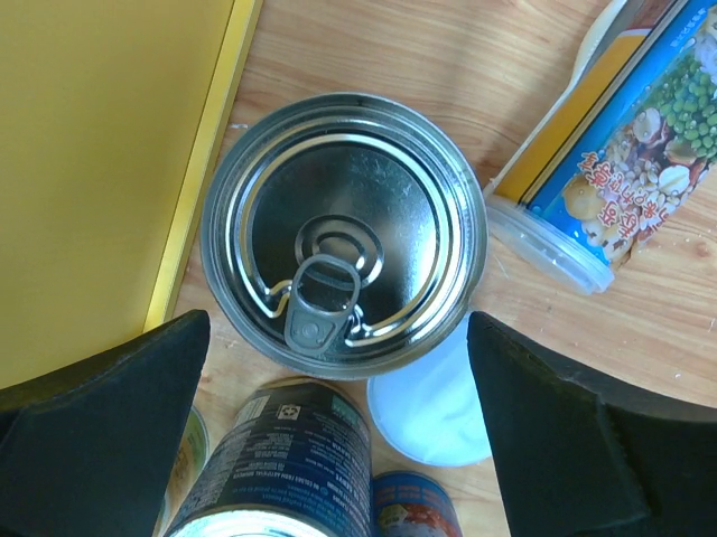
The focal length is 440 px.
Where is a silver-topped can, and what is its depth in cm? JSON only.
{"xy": [344, 228], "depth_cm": 12.9}
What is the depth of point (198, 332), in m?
0.144
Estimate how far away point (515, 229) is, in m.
0.188
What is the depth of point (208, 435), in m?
0.262
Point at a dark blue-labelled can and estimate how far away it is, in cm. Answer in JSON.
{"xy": [411, 506], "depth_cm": 23.0}
